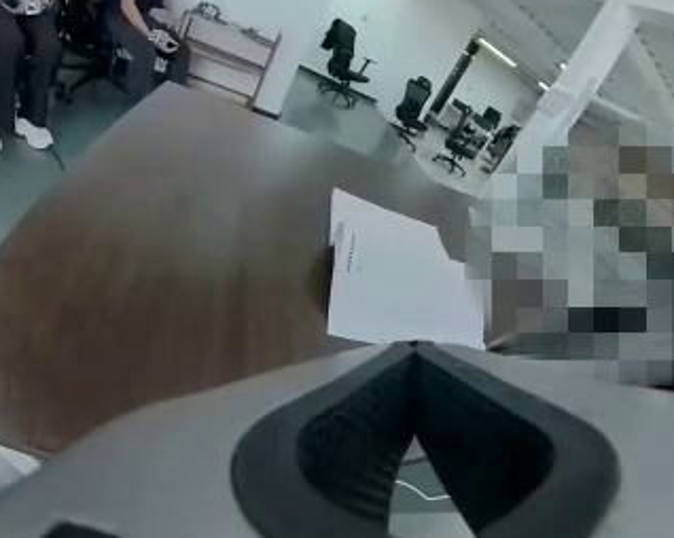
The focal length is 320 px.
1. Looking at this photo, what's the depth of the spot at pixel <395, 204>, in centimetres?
77.8 centimetres
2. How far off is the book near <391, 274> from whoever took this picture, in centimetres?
49.9 centimetres
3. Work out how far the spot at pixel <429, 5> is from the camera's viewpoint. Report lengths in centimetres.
415.8 centimetres
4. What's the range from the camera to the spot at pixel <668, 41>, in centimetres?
157.6 centimetres
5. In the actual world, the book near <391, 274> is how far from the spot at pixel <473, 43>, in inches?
257.0 inches
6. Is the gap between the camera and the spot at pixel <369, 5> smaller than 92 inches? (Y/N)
N
